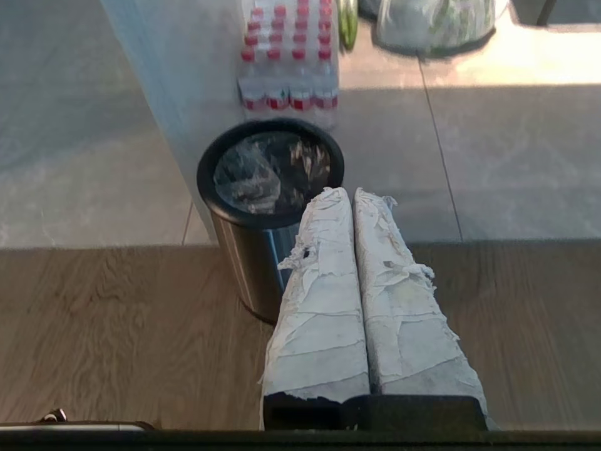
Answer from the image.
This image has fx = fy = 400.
Q1. What's the camera depth reading for the point at (453, 67)? Roughly is fine.
A1. 1236 millimeters

Q2. Need depth of the steel bin @ (253, 257) from the camera. Roughly is fine.
A2. 583 millimeters

Q3. Is the point at (20, 82) less than 3000 millimeters away from where the picture was taken?
A3. yes

Q4. So how far away from us is the point at (228, 267) in this picture? Roughly is fine.
A4. 876 millimeters

